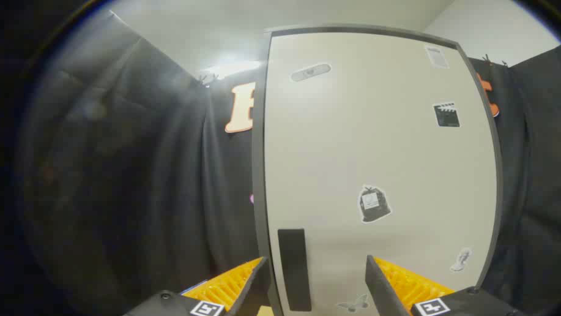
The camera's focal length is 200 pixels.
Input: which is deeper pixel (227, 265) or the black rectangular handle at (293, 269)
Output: pixel (227, 265)
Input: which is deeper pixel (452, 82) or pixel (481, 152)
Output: pixel (452, 82)
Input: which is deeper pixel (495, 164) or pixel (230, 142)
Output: pixel (230, 142)
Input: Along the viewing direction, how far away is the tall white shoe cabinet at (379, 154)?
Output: 8.3 inches
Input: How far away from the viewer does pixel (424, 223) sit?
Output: 7.1 inches
